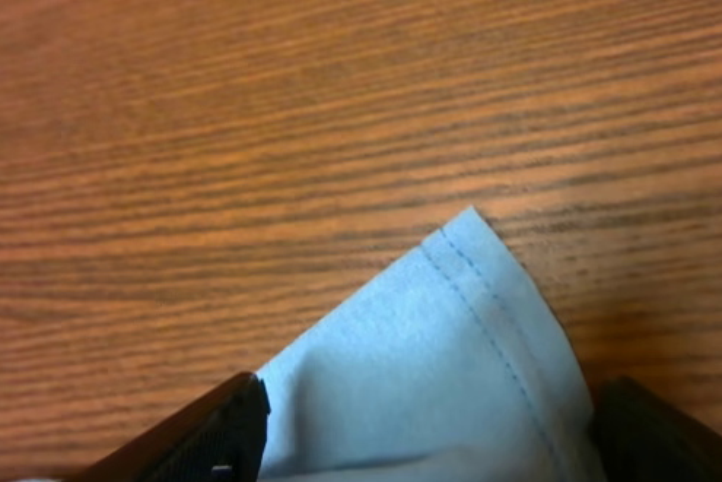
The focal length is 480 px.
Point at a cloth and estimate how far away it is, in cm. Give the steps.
Pixel: (429, 398)
Endpoints: (285, 349), (569, 349)
Span in the image = 569 − 285 = 284 px
Real span ≈ 6.7 cm
Depth = focal length × real span ÷ span in the image = 480 × 6.7 ÷ 284 = 11.3 cm
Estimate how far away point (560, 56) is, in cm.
11.8
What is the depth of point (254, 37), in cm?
13.9
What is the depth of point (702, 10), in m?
0.11
